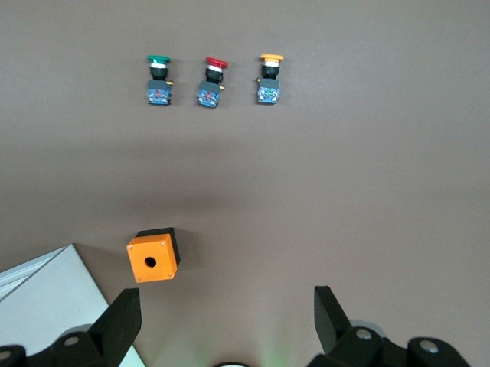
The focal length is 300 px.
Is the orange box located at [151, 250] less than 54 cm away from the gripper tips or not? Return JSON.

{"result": true}

